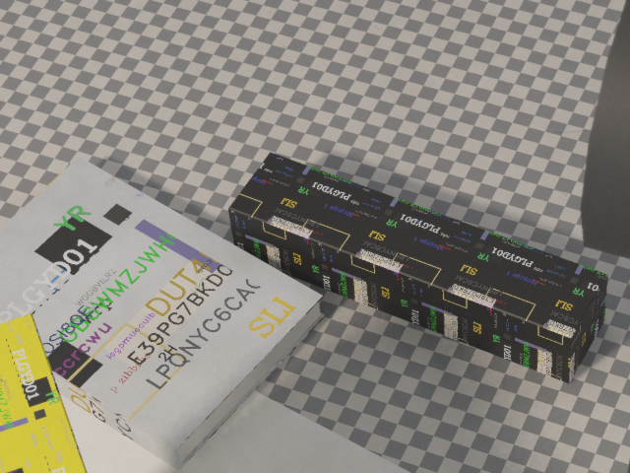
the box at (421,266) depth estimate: 1030 mm
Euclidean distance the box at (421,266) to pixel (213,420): 134 mm
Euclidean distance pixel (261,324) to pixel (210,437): 66 mm
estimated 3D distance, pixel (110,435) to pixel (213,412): 56 mm
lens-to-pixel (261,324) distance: 1040 mm
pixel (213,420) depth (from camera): 1015 mm
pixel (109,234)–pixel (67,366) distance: 91 mm
